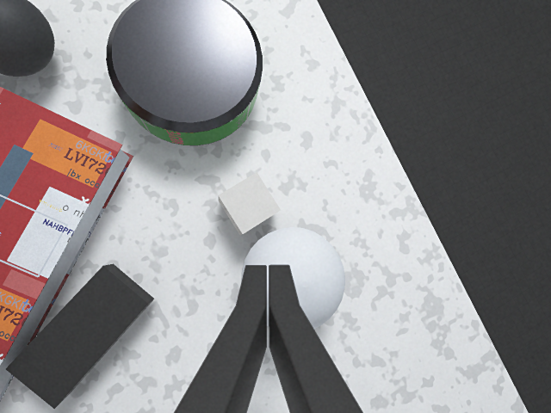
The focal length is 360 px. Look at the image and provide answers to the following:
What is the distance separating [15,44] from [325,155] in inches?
7.14

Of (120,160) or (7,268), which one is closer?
(7,268)

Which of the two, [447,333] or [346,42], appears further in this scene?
[346,42]

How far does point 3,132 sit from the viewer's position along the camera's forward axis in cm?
18.4

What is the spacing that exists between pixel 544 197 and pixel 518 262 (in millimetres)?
241

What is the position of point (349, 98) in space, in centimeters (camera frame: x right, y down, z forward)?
(5.0, -7.4, 24.4)

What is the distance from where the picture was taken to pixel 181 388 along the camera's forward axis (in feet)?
0.683

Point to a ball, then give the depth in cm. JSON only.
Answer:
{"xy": [307, 269], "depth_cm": 17.0}

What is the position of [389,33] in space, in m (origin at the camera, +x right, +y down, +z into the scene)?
(0.368, -0.557, 1.149)

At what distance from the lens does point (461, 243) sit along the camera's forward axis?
3.638ft

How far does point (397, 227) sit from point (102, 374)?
20.1 cm

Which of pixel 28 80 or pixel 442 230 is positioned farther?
pixel 442 230

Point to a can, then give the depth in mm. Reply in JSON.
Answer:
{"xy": [185, 68], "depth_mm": 193}

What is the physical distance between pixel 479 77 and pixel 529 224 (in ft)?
1.670

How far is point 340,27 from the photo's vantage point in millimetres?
1124

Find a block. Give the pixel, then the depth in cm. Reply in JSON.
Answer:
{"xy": [80, 335], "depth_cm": 18.6}

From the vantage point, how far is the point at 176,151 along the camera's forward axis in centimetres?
22.2

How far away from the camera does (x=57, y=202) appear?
18.4cm

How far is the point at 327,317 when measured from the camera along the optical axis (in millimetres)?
180

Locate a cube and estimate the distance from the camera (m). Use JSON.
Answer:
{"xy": [248, 203], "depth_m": 0.200}

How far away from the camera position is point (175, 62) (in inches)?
7.58
